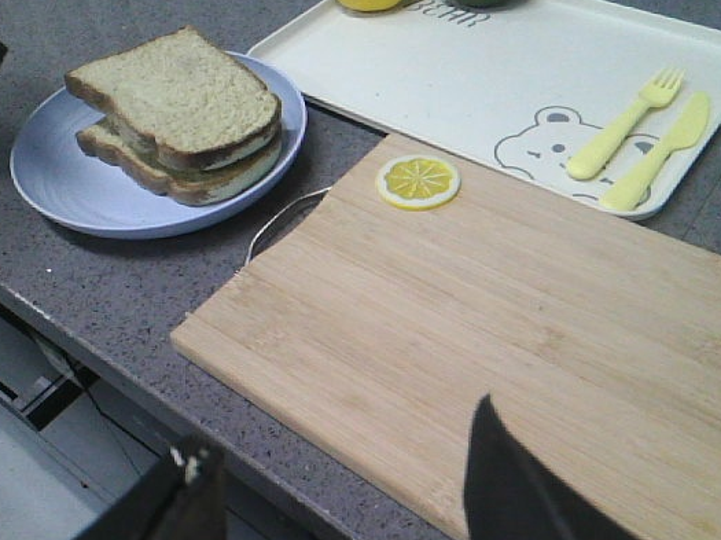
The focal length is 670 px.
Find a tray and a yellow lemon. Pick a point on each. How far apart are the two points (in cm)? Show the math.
Tray: pixel (506, 90), depth ≈ 56.5 cm
Yellow lemon: pixel (411, 180), depth ≈ 47.3 cm
Gap in the image plane ≈ 12.7 cm
Depth gap = 56.5 - 47.3 = 9.2 cm
Distance = sqrt(gap in the image plane^2 + depth gap^2) = sqrt(12.7^2 + 9.2^2) = 15.7 cm
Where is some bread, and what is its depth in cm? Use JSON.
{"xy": [186, 105], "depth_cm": 49.1}
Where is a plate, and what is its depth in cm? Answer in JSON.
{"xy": [85, 194], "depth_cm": 51.6}
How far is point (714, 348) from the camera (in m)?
0.369
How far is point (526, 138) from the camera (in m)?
0.521
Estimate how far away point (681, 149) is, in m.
0.494
